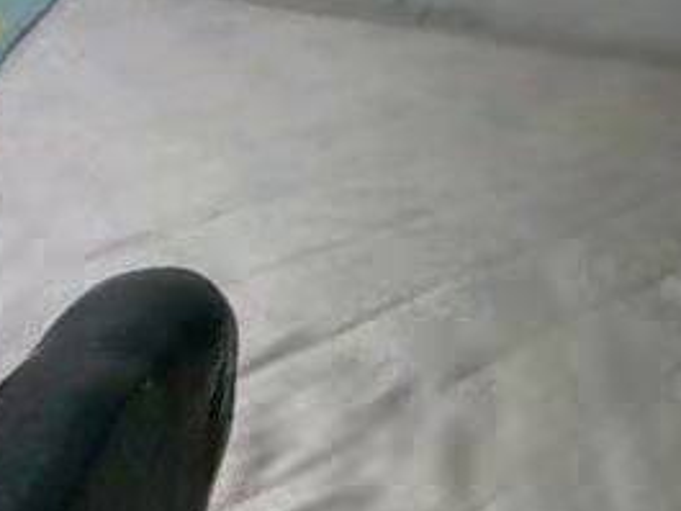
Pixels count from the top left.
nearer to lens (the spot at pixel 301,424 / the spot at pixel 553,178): the spot at pixel 301,424
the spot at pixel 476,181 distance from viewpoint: 40in
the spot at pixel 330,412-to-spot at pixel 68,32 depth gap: 21in
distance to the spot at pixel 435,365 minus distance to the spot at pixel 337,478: 4in
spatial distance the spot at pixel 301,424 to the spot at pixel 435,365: 5in
